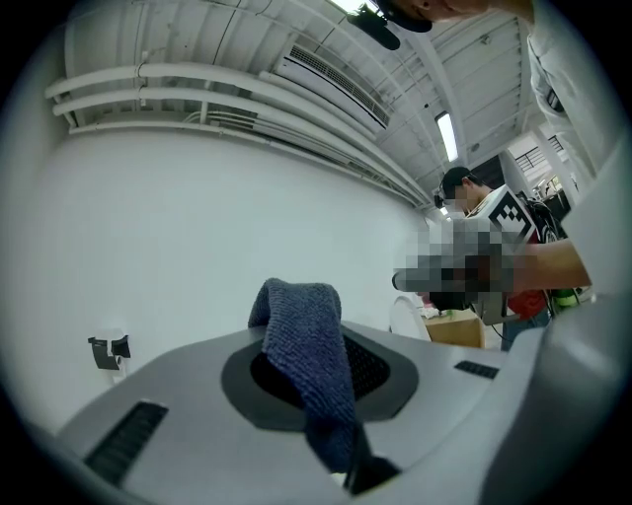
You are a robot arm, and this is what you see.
Depth reading at the spot at pixel (321, 229)? Measure in feet.
4.0

Estimate how far the spot at pixel (306, 173) lies from the spot at pixel (404, 153) in the physical scene. Measure in feet.
6.3

Which has the lower depth value, the spot at pixel (404, 153) or the spot at pixel (306, 173)?
spot at pixel (306, 173)

Check which of the spot at pixel (271, 114) and the spot at pixel (196, 287) is farther from the camera.
spot at pixel (271, 114)

Find the depth of the spot at pixel (253, 146). Measure in feet.
3.6

depth of the spot at pixel (319, 169)
Measure in feet.
5.1

How far from the spot at pixel (253, 146) is the spot at pixel (196, 287)? Measure in feet.
4.0

